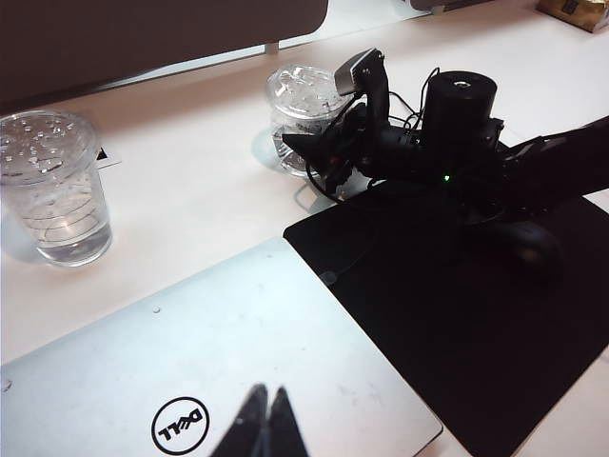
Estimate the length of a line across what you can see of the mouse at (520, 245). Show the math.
Real span ≈ 5.7 cm
Edges: (507, 266), (535, 223)
Apparent span = √((535 - 507)² + (266 - 223)²) = 51 px
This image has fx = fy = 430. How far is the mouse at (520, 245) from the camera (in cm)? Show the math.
Distance = focal length · real span / apparent span = 430 · 5.7 / 51 = 48.1 cm
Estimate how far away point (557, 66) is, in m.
0.805
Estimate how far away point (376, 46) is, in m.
0.789
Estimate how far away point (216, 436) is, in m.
0.313
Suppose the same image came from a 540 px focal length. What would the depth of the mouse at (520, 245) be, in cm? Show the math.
Distance = focal length · real span / apparent span = 540 · 5.7 / 51 = 60.4 cm
